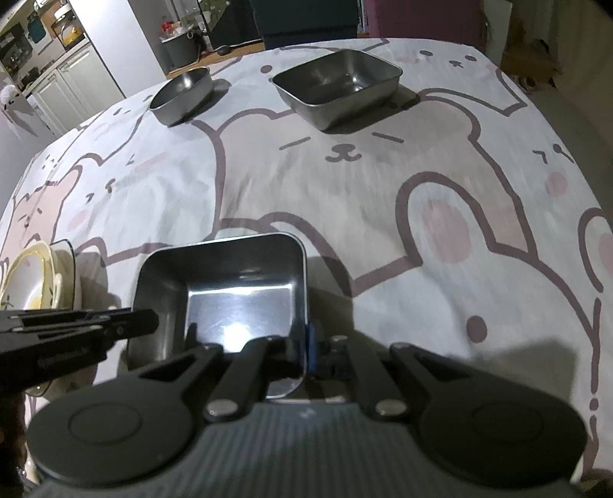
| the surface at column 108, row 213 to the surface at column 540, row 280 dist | 49.1 centimeters |
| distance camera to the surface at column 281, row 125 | 31.8 centimeters |
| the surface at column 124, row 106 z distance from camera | 46.2 centimeters |
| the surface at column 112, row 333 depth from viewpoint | 14.0 centimeters |
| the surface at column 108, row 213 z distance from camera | 30.9 centimeters |
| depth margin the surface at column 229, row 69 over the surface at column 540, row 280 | 23.6 centimeters |
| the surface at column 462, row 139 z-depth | 26.8 centimeters |
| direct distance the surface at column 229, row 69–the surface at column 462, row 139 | 41.5 centimeters |
